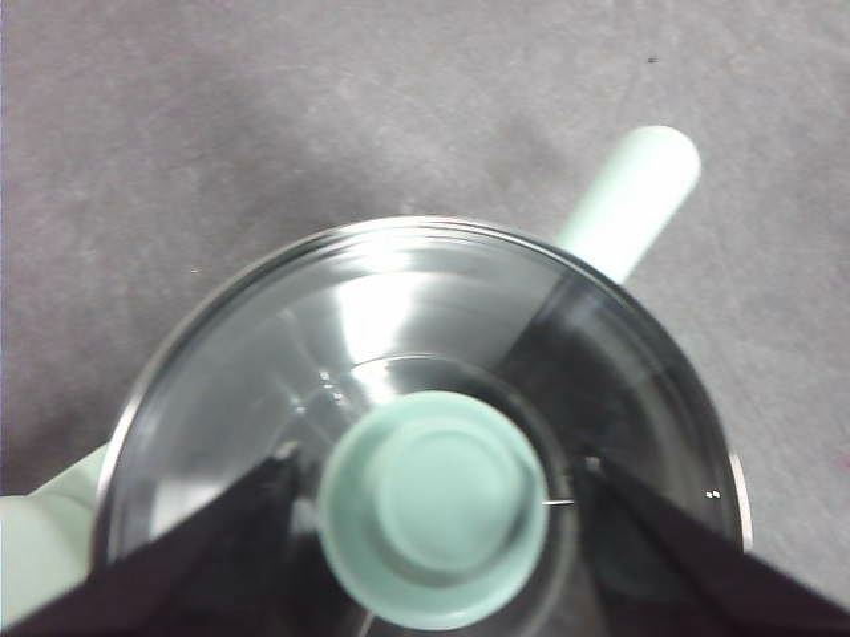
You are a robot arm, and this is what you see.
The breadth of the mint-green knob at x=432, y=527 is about 5cm.
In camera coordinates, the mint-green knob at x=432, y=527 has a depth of 11cm.
